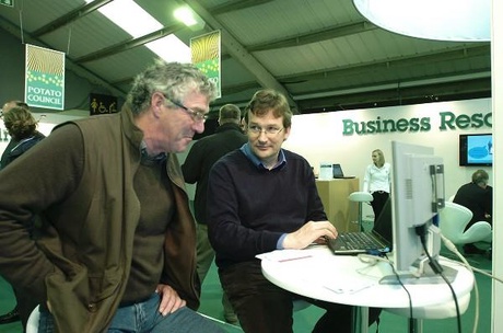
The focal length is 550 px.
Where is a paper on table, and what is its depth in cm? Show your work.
Position in the image: (284, 255)
Edge pixels: (256, 256), (310, 254)
Apparent size = sqrt((310 - 256)^2 + (256 - 254)^2) = 54 px
Physical size ≈ 18.8 cm
Depth = focal length * physical size / apparent size = 550 * 18.8 / 54 = 191.5 cm
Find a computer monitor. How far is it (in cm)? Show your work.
Position in the image: (416, 204)
Edge pixels: (413, 273), (417, 145)
Apparent size = sqrt((417 - 413)^2 + (273 - 145)^2) = 128 px
Physical size ≈ 37.6 cm
Depth = focal length * physical size / apparent size = 550 * 37.6 / 128 = 161.6 cm
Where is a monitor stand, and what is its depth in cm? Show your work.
Position in the image: (421, 275)
Edge pixels: (379, 280), (456, 272)
Apparent size = sqrt((456 - 379)^2 + (280 - 272)^2) = 77 px
Physical size ≈ 23.8 cm
Depth = focal length * physical size / apparent size = 550 * 23.8 / 77 = 170.0 cm
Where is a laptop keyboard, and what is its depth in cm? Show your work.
Position in the image: (358, 241)
Edge pixels: (330, 240), (382, 244)
Apparent size = sqrt((382 - 330)^2 + (244 - 240)^2) = 52 px
Physical size ≈ 19.7 cm
Depth = focal length * physical size / apparent size = 550 * 19.7 / 52 = 208.4 cm
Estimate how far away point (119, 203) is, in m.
1.692
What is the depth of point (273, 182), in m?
2.328
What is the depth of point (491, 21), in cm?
209.0
